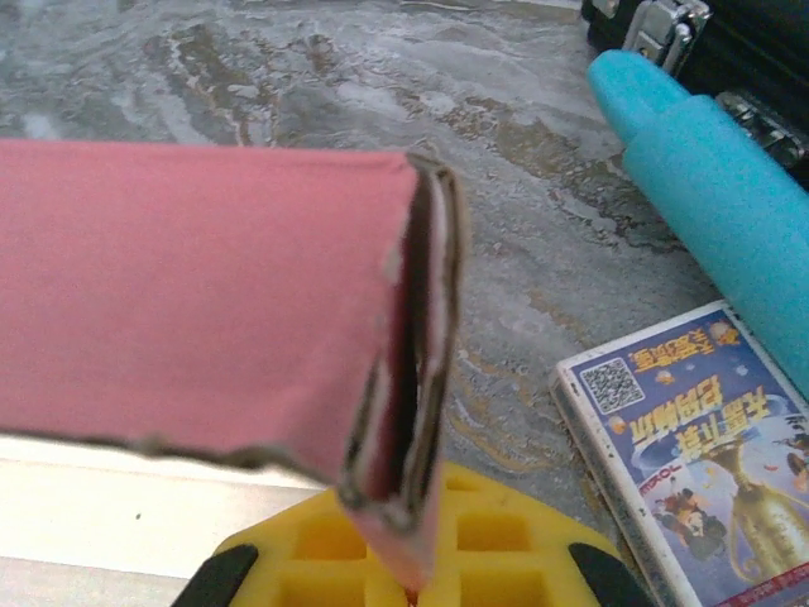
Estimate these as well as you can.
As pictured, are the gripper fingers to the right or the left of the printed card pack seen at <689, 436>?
left
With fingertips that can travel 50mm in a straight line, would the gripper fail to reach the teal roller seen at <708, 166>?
yes
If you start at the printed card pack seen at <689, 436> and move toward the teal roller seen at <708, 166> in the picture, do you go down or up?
up
